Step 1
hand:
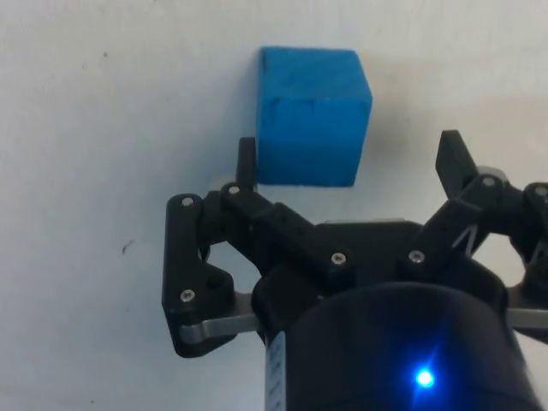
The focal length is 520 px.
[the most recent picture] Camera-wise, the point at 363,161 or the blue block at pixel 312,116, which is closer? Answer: The blue block at pixel 312,116.
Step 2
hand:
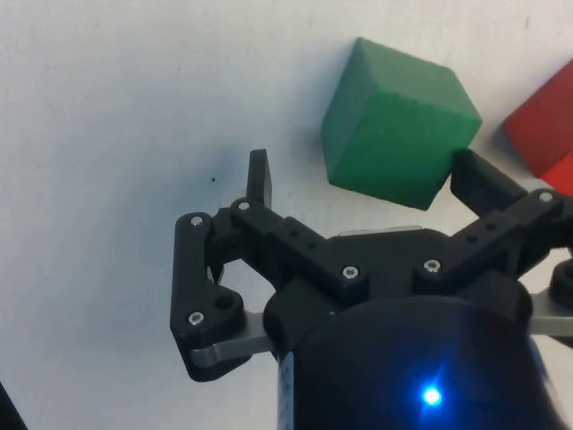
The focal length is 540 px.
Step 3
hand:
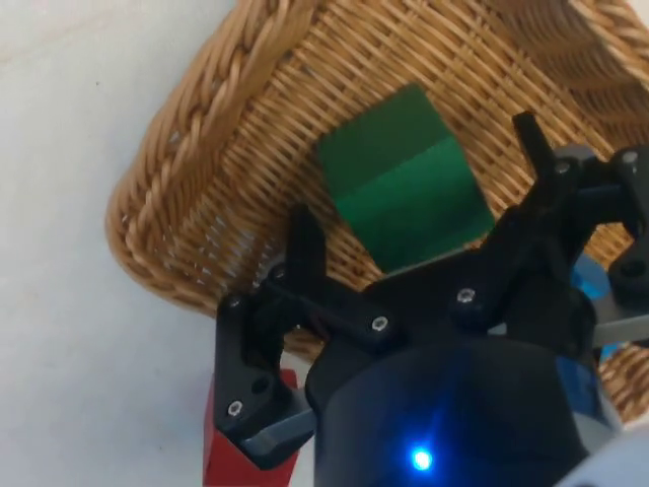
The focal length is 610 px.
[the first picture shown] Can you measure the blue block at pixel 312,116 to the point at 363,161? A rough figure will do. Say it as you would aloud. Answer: Nine centimetres.
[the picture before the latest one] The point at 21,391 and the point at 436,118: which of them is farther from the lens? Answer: The point at 21,391.
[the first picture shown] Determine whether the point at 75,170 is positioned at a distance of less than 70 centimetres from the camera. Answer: Yes.
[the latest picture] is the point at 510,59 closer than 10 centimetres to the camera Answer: No.
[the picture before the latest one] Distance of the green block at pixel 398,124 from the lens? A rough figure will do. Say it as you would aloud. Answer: Twenty-two centimetres.
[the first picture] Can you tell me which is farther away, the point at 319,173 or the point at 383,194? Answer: The point at 383,194.
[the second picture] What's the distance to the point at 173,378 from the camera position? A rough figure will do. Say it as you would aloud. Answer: Forty-two centimetres.
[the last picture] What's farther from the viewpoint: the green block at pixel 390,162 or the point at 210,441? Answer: The point at 210,441.
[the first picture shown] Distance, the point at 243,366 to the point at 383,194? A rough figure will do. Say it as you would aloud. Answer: Twenty-two centimetres.
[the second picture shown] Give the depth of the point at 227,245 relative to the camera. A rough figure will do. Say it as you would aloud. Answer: Eighteen centimetres.
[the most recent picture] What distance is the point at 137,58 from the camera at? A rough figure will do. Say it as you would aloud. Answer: Twenty-five centimetres.
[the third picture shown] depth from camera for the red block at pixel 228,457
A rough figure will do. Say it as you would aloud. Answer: Thirty-four centimetres.
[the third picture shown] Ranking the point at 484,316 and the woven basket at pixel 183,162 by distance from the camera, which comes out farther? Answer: The woven basket at pixel 183,162.
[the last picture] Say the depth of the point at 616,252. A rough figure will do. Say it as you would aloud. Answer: Thirty-four centimetres.
